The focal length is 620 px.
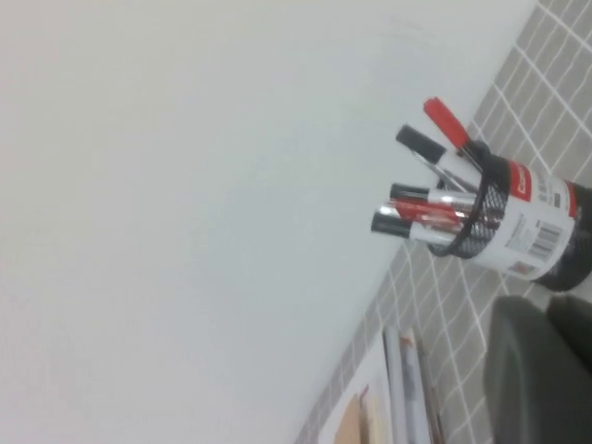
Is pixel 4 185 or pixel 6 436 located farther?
pixel 6 436

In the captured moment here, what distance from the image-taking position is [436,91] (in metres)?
0.755

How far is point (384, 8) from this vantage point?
696 millimetres

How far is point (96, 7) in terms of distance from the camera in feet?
2.315

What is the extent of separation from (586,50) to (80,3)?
524mm

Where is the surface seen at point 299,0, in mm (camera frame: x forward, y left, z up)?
(698, -3, 246)

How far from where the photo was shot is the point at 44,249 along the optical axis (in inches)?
33.30

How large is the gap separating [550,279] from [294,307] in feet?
1.616

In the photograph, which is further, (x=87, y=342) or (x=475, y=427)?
(x=87, y=342)

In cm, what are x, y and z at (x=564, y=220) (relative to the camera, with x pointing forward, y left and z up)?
(41.9, -17.9, 0.1)

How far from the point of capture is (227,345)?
36.33 inches

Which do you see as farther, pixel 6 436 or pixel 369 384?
pixel 6 436

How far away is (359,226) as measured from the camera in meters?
0.834

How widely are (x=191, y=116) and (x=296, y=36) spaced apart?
6.20 inches

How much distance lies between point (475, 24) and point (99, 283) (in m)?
0.588

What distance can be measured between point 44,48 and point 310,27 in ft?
1.003

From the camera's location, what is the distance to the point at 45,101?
0.754m

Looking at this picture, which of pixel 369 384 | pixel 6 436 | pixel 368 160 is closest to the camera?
pixel 369 384

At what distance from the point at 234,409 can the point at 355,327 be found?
236 mm

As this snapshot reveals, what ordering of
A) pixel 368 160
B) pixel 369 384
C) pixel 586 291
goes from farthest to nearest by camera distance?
pixel 368 160
pixel 369 384
pixel 586 291

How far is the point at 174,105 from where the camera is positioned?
75.3 centimetres

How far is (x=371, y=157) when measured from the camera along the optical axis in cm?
79.6

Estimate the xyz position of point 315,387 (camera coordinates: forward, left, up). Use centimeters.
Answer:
(94.7, -3.0, -25.2)
